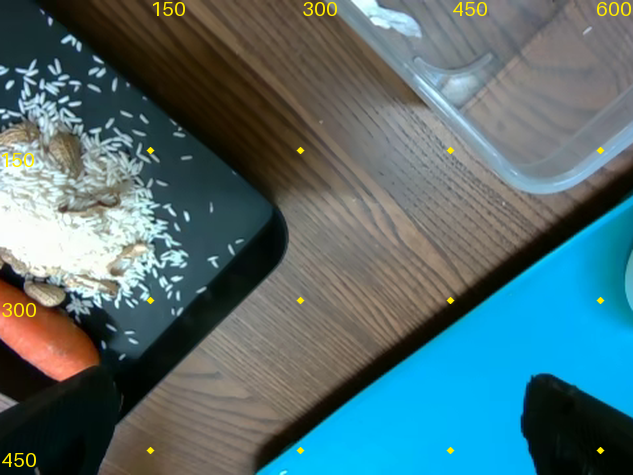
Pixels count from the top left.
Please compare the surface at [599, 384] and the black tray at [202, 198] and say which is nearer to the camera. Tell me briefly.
The black tray at [202, 198].
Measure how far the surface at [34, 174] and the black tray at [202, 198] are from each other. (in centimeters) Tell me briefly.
Estimated: 8.1 cm.
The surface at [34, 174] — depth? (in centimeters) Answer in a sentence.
It's roughly 21.3 cm from the lens.
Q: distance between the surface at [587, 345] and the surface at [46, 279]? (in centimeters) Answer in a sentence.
My estimate is 34.3 cm.
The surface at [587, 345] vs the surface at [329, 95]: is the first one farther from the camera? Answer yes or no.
yes
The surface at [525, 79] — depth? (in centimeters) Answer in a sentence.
I'd say 21.7 cm.
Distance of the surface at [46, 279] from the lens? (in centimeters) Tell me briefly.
Around 24.9 cm.
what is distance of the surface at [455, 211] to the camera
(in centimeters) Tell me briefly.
24.5 cm.
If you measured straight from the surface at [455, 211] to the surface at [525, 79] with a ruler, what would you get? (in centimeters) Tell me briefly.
approx 7.7 cm
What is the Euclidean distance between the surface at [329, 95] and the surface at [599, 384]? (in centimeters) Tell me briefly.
27.1 cm
